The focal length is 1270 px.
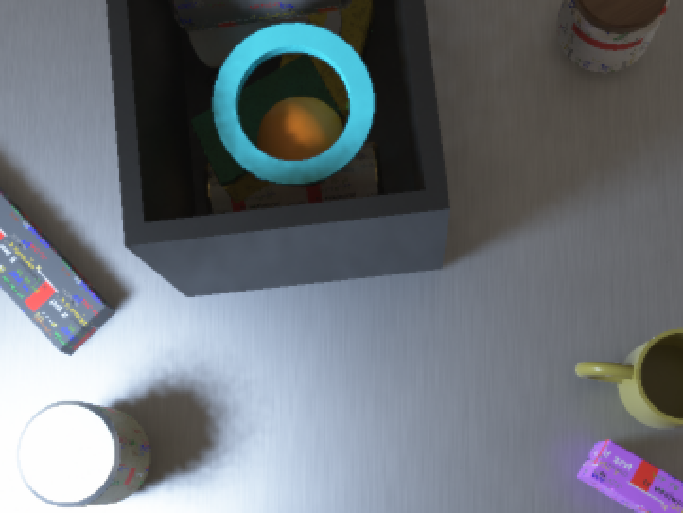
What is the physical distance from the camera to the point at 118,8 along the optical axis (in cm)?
80.2

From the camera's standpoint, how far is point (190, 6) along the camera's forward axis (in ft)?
2.87

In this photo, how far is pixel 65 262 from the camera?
38.01 inches

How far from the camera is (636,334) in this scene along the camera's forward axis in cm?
96.7

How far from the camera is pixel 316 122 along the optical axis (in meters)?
0.86

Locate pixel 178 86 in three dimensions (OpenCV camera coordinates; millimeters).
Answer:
(-127, -133, 983)

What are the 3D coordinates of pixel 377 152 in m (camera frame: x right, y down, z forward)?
(0.027, -0.078, 0.952)

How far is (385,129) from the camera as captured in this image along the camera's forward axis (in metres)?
1.00

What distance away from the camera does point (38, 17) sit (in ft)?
3.41

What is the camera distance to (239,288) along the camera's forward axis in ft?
3.20

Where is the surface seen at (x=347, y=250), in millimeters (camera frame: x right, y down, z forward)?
(4, -4, 866)

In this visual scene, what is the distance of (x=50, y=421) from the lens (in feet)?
2.85
